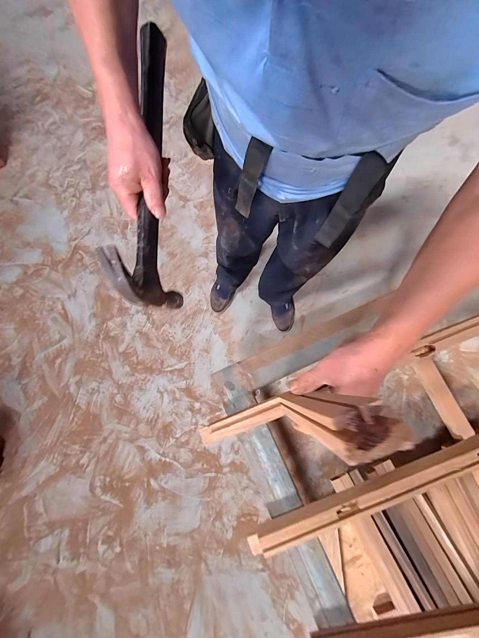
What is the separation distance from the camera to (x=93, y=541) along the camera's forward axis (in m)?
1.031

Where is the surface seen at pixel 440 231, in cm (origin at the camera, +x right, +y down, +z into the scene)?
(21.9, -9.5, 30.2)

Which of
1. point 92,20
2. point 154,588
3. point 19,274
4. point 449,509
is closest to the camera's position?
point 92,20

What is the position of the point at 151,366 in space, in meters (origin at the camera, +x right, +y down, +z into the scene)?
(-0.377, 0.202, 1.186)

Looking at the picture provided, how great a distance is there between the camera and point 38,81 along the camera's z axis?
148.7 cm

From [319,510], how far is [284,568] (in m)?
0.879

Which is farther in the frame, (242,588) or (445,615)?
(242,588)

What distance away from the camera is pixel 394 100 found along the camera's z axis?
0.219 m

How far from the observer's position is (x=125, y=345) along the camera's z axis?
1.203 meters

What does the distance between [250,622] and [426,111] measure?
4.831 feet

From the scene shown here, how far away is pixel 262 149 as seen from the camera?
1.172 ft

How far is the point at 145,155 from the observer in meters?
0.346

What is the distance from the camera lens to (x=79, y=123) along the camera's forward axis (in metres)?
1.414

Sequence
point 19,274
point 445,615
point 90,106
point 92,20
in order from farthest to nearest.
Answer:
point 90,106, point 19,274, point 445,615, point 92,20

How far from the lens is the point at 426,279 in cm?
29.8

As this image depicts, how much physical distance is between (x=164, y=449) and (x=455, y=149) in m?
1.899

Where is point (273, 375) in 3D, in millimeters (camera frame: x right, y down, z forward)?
(58, 98, 475)

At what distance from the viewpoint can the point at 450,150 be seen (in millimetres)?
1337

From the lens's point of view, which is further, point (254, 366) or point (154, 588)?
point (154, 588)

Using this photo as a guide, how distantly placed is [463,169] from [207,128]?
138.7cm

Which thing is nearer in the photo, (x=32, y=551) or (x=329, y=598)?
(x=329, y=598)

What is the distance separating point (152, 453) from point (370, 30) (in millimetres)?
1255

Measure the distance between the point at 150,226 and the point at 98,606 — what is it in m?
1.365
